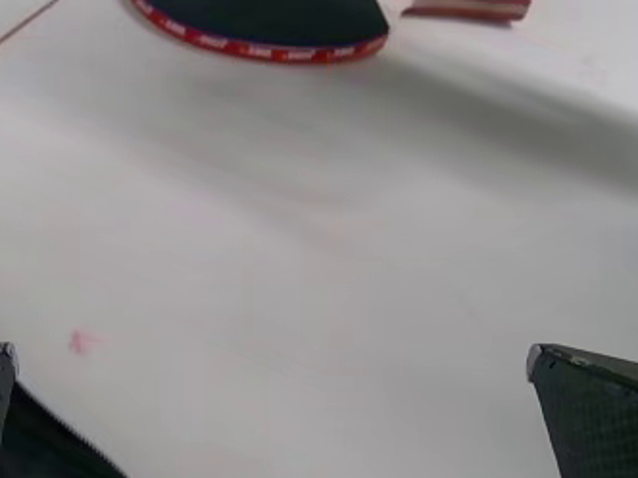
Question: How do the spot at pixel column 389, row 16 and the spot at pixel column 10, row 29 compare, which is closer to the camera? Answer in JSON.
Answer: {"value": "spot at pixel column 10, row 29"}

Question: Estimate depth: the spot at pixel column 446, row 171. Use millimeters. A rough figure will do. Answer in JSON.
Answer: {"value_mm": 392}

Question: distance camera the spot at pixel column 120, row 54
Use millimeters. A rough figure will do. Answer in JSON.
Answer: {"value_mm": 393}

